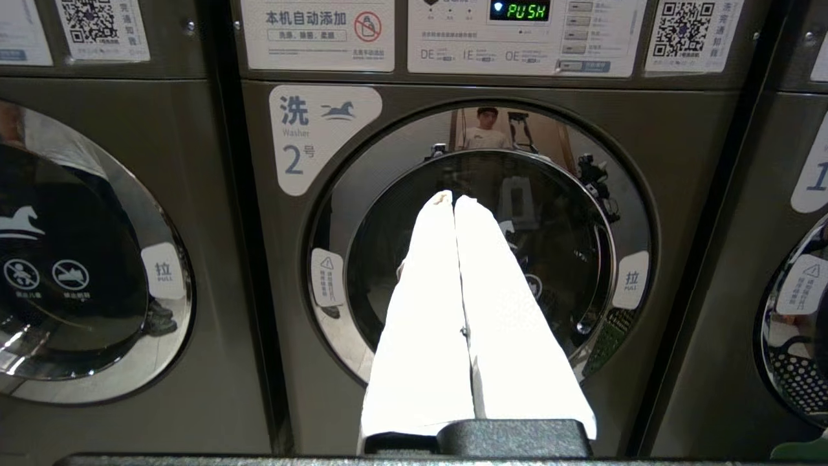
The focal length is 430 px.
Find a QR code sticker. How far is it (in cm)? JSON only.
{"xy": [682, 28], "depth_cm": 51.5}
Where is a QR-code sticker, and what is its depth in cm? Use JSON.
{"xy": [101, 21], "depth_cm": 52.5}
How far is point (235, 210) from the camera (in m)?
0.669
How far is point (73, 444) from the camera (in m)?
0.825
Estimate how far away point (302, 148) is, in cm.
58.2
